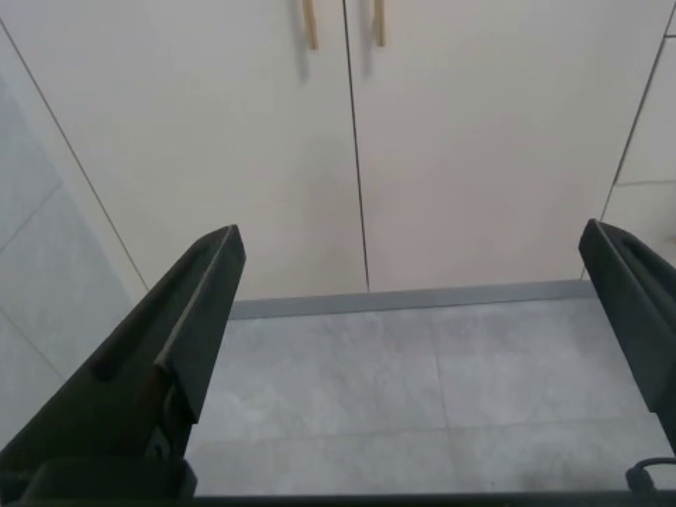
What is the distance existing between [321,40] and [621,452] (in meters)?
0.80

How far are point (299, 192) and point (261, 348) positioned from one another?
39.1 cm

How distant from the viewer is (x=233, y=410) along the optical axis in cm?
86.2

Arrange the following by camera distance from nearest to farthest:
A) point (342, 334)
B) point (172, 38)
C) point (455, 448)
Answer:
point (172, 38)
point (455, 448)
point (342, 334)

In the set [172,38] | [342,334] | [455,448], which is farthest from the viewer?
[342,334]

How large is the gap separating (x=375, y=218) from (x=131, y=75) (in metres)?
0.40

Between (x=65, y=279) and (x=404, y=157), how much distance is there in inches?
21.10

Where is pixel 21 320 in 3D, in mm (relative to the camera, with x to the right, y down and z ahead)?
(-403, 86, 613)

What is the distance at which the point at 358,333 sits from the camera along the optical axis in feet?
3.20

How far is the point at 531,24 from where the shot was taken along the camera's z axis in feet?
1.81

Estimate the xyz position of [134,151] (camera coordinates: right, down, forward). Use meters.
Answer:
(-0.291, -0.147, 0.683)

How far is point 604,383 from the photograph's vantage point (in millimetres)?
808

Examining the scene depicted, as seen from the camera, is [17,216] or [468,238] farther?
[468,238]

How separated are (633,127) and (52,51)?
0.80 metres

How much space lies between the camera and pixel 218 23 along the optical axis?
22.25 inches

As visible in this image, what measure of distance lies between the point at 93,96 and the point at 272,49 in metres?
0.25

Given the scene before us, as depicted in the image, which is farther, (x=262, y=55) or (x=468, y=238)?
(x=468, y=238)

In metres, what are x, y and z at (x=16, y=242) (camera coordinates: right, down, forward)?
(-0.411, -0.013, 0.616)

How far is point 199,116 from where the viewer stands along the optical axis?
2.120 ft

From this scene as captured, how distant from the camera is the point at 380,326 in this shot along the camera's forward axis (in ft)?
3.22

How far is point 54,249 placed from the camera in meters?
0.68

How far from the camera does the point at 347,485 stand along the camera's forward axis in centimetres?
73.5
